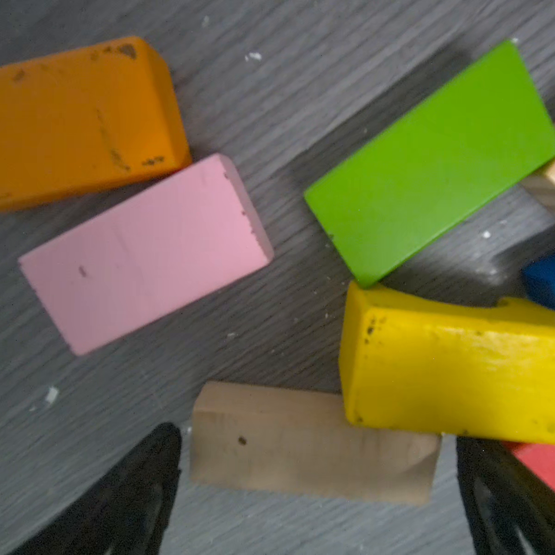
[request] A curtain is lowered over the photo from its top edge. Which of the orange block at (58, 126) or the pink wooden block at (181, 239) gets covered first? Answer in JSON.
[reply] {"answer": "the orange block"}
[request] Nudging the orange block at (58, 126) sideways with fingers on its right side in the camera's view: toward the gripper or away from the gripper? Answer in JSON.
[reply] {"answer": "away from the gripper"}
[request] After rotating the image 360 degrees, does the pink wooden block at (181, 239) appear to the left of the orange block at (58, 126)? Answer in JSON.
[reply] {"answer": "no"}
